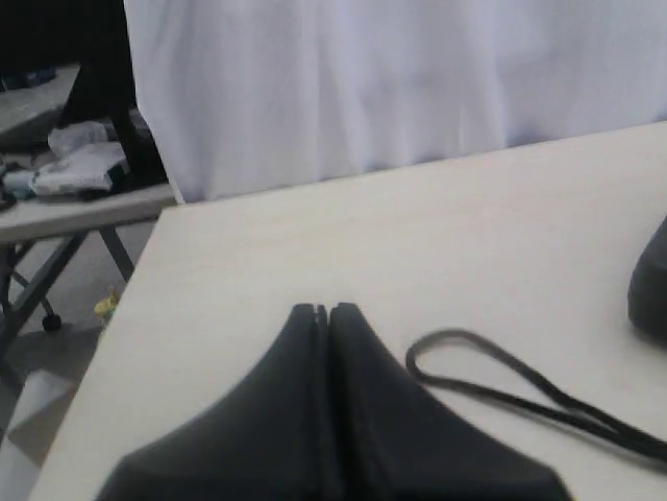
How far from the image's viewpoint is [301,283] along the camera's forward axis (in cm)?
50.5

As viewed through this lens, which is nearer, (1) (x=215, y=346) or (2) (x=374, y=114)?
(1) (x=215, y=346)

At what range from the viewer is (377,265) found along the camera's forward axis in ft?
1.669

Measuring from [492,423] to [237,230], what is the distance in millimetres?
382

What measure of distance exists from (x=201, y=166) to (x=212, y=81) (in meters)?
0.116

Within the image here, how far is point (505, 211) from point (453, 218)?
0.055 metres

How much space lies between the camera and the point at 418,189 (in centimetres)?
63.4

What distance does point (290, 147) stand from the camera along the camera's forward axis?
0.676m

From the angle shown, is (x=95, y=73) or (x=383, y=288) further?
(x=95, y=73)

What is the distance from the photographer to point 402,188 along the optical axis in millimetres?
644

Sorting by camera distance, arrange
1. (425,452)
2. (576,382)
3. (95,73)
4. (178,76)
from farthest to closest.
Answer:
(95,73)
(178,76)
(576,382)
(425,452)

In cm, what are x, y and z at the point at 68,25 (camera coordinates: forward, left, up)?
(73.0, 37.0, 28.3)

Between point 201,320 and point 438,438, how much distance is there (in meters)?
0.443

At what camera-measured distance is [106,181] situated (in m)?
0.789

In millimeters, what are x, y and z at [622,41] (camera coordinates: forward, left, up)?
(631, -354, 226)

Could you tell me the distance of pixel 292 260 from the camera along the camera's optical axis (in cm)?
54.3

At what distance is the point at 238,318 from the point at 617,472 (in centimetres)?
31.2

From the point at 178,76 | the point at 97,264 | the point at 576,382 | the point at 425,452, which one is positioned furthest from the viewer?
the point at 97,264

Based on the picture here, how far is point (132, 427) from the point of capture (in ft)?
1.262

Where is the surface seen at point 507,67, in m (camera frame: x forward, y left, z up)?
(0.644, -0.219, 0.199)

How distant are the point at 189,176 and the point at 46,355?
126.5cm

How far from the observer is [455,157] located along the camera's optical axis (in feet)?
2.284

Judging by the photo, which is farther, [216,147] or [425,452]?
[216,147]
